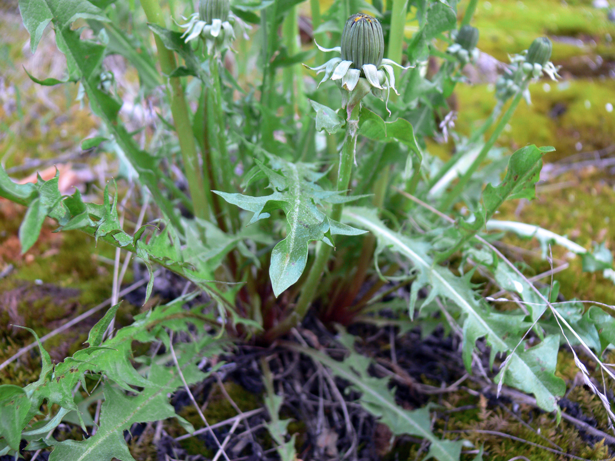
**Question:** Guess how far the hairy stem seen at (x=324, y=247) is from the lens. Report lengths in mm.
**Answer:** Estimated at 170 millimetres.

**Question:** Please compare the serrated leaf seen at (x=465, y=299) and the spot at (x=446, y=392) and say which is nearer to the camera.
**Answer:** It's the serrated leaf seen at (x=465, y=299).

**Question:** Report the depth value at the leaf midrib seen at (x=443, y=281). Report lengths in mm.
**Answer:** It's roughly 181 millimetres from the lens.

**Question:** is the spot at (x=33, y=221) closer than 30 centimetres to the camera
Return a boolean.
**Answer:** true

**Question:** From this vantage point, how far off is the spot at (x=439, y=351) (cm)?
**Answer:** I'd estimate 22 centimetres.

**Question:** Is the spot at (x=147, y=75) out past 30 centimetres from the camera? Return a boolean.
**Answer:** false

